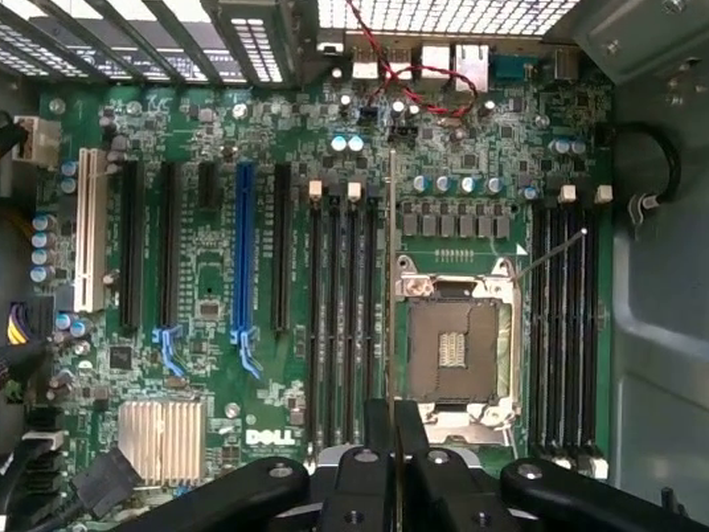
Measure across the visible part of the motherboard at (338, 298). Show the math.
Physical span ≈ 31.1 cm
Opposite edges: (50, 309), (608, 288)
Span in pixels = √((608 − 50)² + (309 − 288)²) = 558 px
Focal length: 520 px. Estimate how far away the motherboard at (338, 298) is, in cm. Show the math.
Distance from the camera = focal length × physical span / span in pixels = 520 × 31.1 / 558 = 29.0 cm
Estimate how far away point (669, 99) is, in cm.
24.7
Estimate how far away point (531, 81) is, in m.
0.295
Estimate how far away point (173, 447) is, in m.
0.279
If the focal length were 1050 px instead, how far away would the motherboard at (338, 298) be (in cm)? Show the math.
Distance from the camera = focal length × physical span / span in pixels = 1050 × 31.1 / 558 = 58.5 cm
